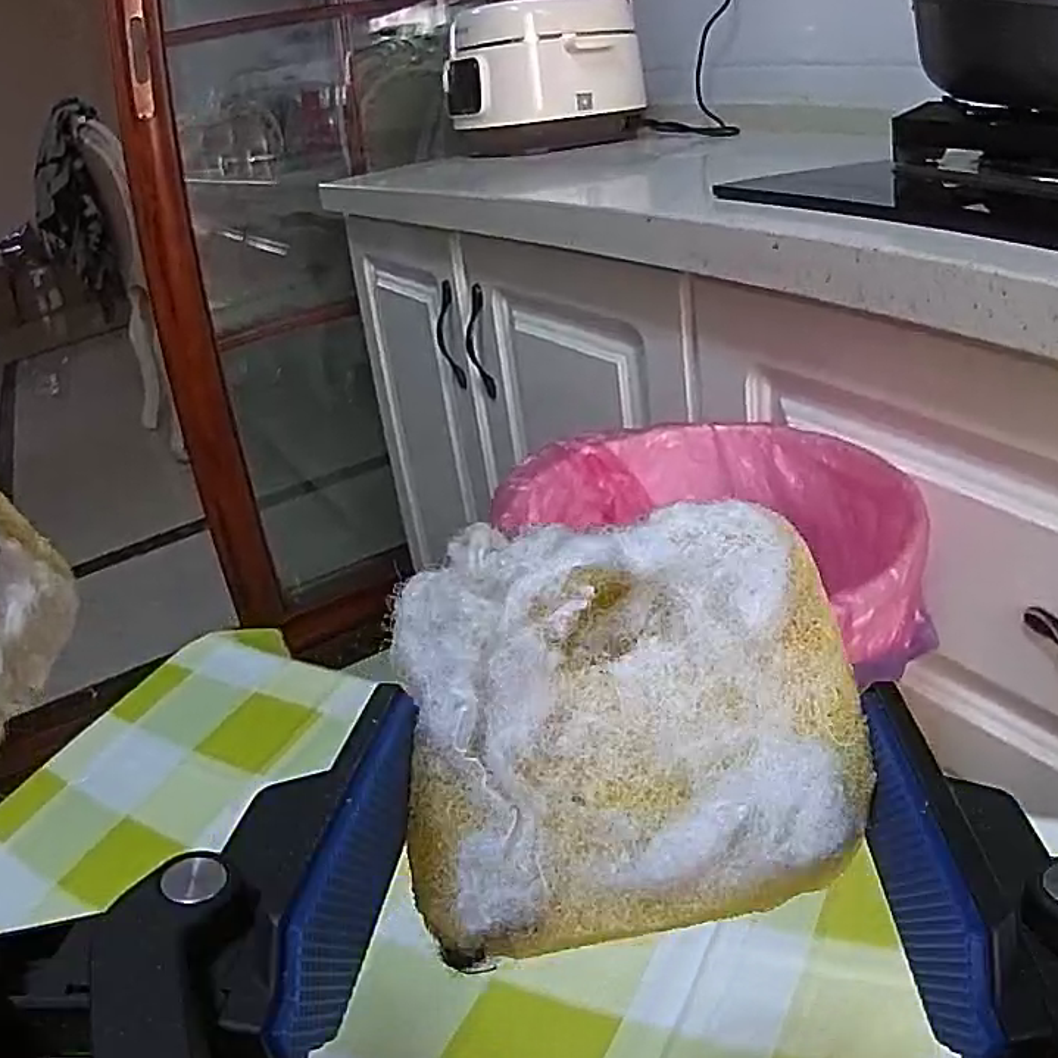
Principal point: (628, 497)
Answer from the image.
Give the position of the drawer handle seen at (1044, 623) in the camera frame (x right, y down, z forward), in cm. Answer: (23.9, 8.2, 49.4)
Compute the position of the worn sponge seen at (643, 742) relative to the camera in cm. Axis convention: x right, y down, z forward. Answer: (0.1, 3.1, 10.7)
